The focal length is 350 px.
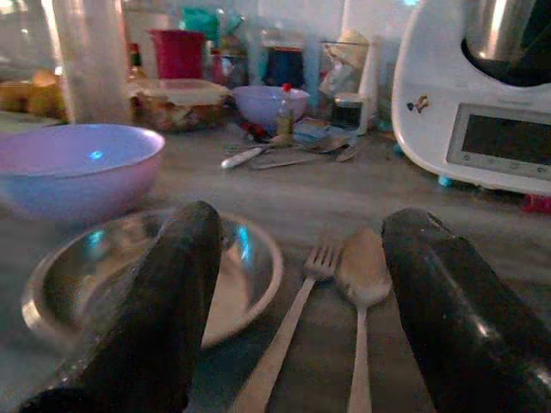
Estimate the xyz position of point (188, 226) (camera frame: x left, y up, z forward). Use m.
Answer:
(0.020, -0.006, 0.081)

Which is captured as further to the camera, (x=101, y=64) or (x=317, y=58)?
(x=317, y=58)

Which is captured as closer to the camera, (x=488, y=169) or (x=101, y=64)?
(x=488, y=169)

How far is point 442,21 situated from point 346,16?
23.1 centimetres

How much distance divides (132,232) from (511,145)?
0.401 m

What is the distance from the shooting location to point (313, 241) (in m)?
0.310

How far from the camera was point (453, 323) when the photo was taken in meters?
0.061

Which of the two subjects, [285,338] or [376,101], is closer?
[285,338]

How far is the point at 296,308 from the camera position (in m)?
0.218

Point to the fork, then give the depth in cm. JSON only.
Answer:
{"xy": [289, 331], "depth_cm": 19.9}

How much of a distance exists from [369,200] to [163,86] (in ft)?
1.271

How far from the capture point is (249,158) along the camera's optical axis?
50.1cm

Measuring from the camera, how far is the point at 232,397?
165mm

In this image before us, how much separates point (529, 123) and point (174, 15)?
68.2cm

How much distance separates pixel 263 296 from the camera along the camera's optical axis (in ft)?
0.656

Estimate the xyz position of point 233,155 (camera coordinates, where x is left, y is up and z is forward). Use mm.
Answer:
(57, 66, 500)

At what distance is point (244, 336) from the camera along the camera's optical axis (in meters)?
0.197

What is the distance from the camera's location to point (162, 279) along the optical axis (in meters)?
0.063
